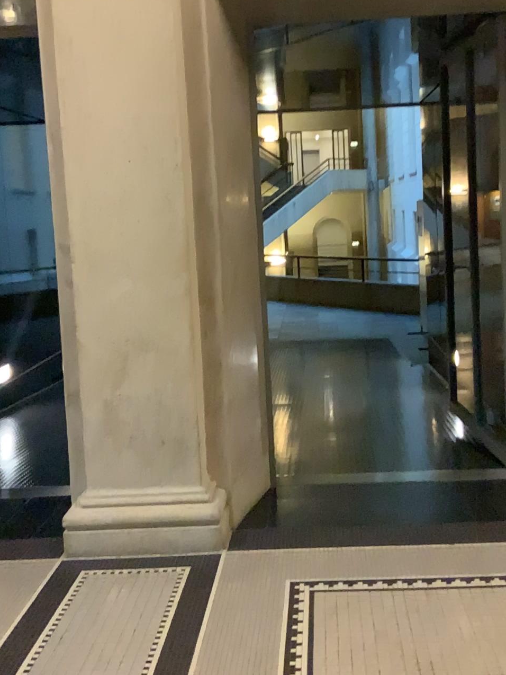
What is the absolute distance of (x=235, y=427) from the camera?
4317mm

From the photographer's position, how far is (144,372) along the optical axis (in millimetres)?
3913

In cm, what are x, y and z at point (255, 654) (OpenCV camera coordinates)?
(1, 107, 298)

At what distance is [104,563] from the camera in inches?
150

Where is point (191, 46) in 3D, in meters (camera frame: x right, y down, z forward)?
(-0.28, -1.34, 3.80)

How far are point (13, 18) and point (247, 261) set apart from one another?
1.71 m

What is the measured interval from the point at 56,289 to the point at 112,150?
733 millimetres

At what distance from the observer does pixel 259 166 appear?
4466 millimetres

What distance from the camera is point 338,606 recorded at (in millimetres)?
3253

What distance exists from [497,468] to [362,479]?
0.77m

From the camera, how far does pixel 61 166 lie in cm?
380

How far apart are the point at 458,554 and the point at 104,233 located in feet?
6.80

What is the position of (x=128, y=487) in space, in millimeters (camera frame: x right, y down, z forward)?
(-570, 684, 3978)

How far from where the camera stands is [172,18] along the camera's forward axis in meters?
3.67

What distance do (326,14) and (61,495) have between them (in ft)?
9.56

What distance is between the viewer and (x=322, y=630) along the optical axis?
3093 millimetres

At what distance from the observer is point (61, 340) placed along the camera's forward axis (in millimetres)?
4122

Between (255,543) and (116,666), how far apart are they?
1050mm
